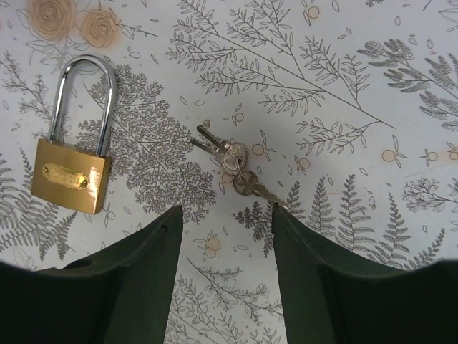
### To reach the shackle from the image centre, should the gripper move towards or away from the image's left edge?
towards

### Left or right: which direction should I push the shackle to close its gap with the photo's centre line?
right

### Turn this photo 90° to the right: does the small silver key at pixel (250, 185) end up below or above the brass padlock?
below

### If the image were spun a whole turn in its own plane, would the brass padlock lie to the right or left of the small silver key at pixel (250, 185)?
left

